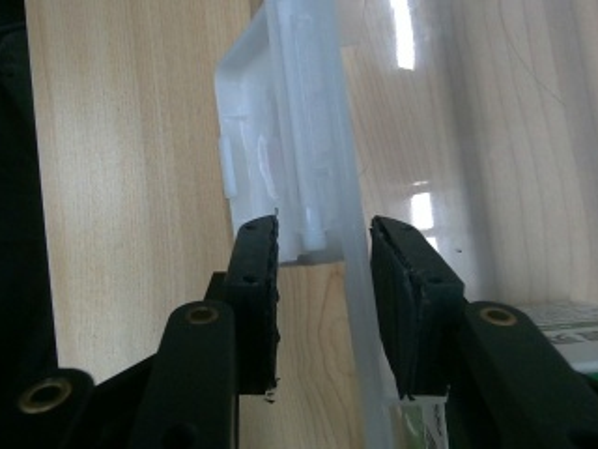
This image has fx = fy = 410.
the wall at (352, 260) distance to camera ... 9 cm
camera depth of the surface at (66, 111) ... 19 cm
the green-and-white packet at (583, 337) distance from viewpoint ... 10 cm
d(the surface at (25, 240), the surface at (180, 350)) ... 23 cm
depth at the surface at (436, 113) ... 18 cm
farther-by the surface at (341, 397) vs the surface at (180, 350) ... 11 cm
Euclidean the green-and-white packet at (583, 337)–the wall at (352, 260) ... 6 cm
